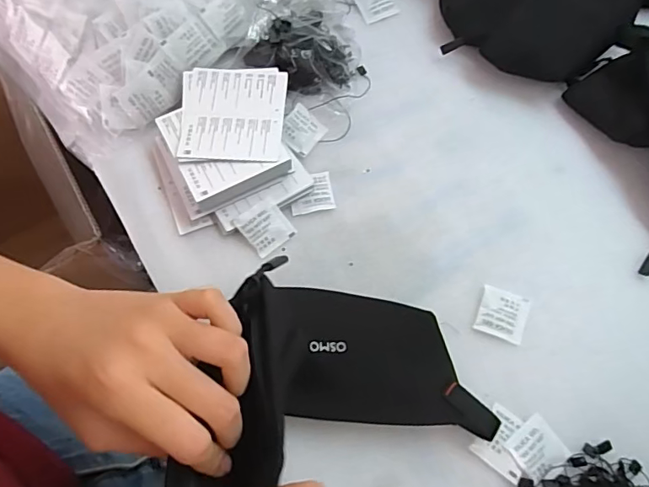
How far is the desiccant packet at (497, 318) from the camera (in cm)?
40.9
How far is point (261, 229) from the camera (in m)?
0.429
